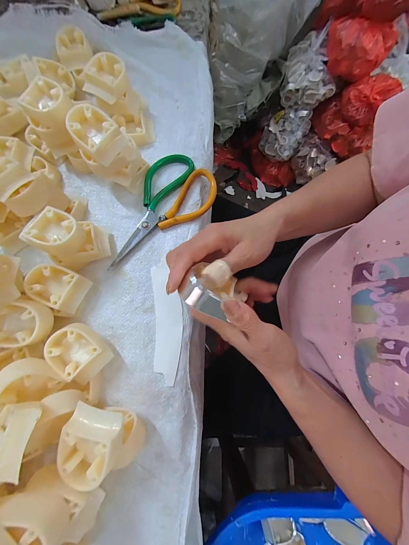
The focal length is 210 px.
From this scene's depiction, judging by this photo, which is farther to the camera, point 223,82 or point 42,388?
point 223,82

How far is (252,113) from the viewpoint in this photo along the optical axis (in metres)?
0.956

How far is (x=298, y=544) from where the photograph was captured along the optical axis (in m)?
0.405

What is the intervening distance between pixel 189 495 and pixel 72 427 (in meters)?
0.153

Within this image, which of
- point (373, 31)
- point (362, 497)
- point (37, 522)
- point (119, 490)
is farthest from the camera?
point (373, 31)

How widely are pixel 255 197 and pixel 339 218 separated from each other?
0.890 meters

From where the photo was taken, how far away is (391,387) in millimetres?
168

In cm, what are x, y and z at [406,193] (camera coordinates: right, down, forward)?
(19.5, -7.7, 20.7)

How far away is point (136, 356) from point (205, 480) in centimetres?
88.0

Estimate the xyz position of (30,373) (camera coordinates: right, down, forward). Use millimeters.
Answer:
(-165, 96, 203)

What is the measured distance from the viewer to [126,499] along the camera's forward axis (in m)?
0.229

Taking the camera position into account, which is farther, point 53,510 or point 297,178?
point 297,178

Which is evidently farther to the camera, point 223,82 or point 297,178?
point 297,178

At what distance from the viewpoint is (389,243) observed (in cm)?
18.8

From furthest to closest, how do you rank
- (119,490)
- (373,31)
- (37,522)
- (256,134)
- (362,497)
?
(256,134), (373,31), (119,490), (362,497), (37,522)

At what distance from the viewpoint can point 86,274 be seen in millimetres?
289

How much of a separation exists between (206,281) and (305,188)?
0.589 feet

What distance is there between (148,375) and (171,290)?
13.0cm

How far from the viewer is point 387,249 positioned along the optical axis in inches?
7.45

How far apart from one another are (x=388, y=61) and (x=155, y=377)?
1.320 meters

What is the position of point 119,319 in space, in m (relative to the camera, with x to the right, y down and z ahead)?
(-0.109, 0.060, 0.275)

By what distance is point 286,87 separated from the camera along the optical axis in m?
0.866

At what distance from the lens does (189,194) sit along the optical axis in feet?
1.031
